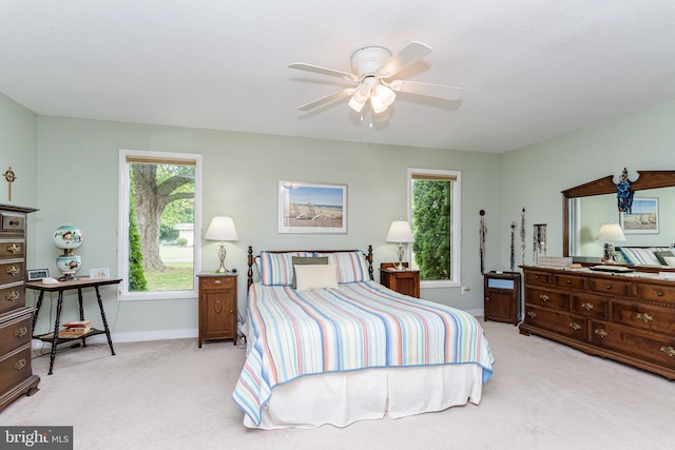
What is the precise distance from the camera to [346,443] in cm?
216

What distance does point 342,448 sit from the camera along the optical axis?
2107 millimetres

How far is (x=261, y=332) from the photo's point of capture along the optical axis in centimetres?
236

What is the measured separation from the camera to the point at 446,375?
257cm

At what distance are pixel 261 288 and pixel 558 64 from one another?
342cm

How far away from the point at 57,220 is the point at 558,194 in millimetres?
6109

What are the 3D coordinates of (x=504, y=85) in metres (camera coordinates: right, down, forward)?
(1.47, -1.23, 3.17)

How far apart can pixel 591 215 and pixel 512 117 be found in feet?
5.12

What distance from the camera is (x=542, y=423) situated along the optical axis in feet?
7.84

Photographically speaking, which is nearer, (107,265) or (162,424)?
(162,424)

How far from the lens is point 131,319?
424 centimetres

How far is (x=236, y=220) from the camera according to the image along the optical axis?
15.1 ft

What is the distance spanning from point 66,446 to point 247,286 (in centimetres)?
250

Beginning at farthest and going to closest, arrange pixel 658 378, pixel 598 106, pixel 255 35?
pixel 598 106 → pixel 658 378 → pixel 255 35

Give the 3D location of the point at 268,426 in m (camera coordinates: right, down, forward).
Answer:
(-0.44, 1.28, 2.29)

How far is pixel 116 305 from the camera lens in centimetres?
420

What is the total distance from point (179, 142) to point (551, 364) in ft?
15.5

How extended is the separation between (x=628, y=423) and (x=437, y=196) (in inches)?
143

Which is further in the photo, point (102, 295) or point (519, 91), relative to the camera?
point (102, 295)

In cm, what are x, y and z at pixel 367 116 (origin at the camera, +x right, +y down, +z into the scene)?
(34, -122, 403)

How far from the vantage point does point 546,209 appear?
491 cm

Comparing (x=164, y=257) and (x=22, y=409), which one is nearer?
(x=22, y=409)

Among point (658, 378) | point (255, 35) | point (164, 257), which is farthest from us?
point (164, 257)
